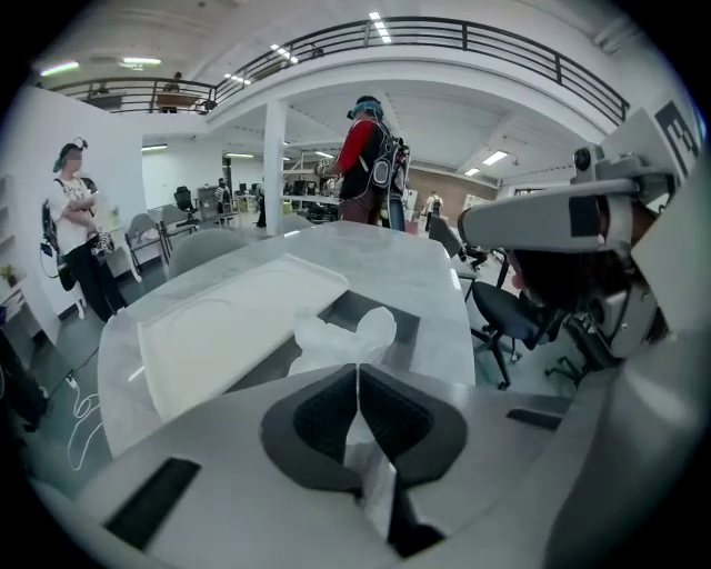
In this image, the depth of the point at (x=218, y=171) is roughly 133.5 inches.
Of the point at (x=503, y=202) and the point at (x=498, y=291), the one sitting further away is the point at (x=498, y=291).
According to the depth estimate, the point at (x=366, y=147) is 34.9 inches from the camera.
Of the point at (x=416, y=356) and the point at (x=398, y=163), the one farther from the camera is the point at (x=398, y=163).
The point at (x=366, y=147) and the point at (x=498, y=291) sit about 53.7 inches from each other.
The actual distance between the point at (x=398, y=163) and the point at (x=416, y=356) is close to 49.0 inches.
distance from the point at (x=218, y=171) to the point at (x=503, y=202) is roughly 238.0 inches
